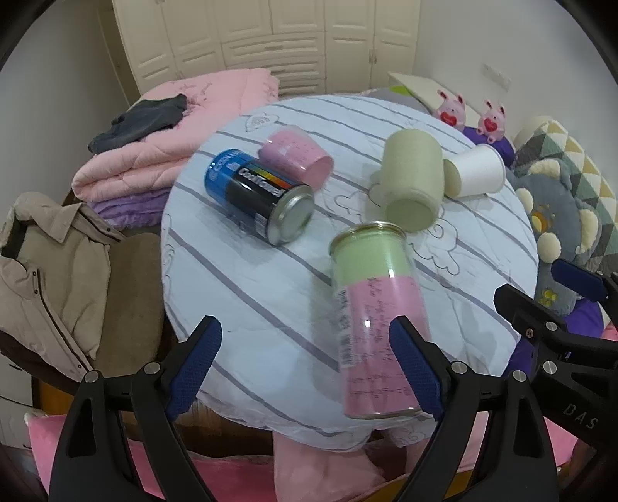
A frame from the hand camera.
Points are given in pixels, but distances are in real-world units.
- the point at (348, 170)–the point at (316, 66) distance: 181.1 cm
- camera distance difference the point at (134, 292) vs the point at (348, 170): 23.4 cm
- straight-line distance the point at (421, 307) to the point at (401, 175): 12.7 cm
- the point at (494, 267) to the point at (134, 292) dist: 76.2 cm
- depth at the point at (494, 267): 21.0 cm
- depth excess of the point at (454, 273) over the point at (421, 307): 6.4 cm
- measured depth of the point at (401, 175): 20.7 cm
